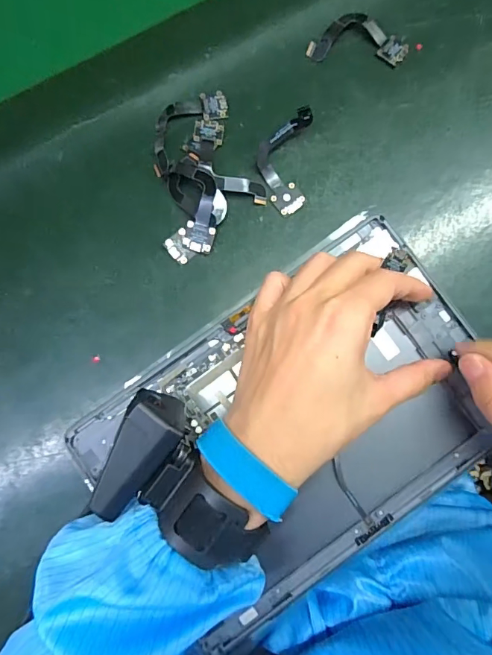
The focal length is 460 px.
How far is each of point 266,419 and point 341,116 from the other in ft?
0.783

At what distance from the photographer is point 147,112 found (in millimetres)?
337

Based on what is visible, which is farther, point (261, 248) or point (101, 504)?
point (261, 248)

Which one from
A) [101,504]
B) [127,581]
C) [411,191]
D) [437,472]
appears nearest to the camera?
[127,581]

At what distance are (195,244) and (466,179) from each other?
203 mm

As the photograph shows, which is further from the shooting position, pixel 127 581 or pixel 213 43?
pixel 213 43

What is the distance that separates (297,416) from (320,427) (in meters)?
0.013

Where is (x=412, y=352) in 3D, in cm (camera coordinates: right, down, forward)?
(11.1, 1.7, 30.0)

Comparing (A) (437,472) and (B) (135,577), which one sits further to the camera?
(A) (437,472)

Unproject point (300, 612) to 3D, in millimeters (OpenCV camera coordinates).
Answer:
(42, 219, 351)

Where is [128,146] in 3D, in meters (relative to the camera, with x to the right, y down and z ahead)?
(-0.086, -0.134, 0.337)

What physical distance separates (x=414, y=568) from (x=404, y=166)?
1.018ft

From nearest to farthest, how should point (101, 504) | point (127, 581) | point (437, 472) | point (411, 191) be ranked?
1. point (127, 581)
2. point (101, 504)
3. point (437, 472)
4. point (411, 191)

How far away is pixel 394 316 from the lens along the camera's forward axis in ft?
0.997

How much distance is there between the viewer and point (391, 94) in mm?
339

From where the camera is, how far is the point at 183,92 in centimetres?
33.9

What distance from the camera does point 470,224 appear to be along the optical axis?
0.323 m

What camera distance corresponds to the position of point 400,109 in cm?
33.6

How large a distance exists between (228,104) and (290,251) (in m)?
0.121

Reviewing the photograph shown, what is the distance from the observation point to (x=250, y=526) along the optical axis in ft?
0.757

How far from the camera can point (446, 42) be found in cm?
33.8

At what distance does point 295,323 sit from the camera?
245 mm

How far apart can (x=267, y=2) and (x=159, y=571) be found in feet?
1.289
